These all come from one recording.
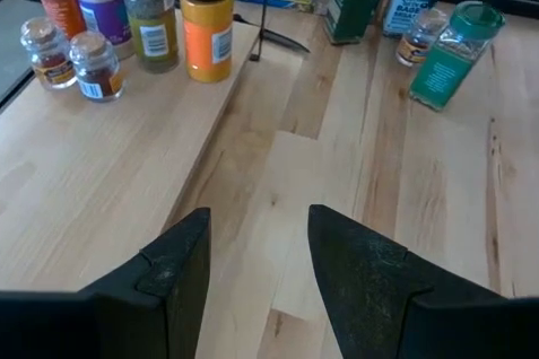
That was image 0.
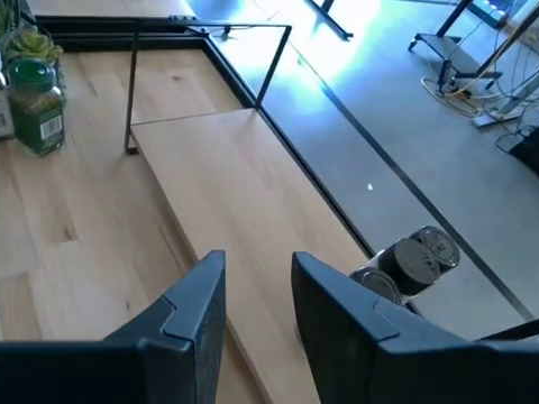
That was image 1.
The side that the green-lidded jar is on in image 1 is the left.
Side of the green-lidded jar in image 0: right.
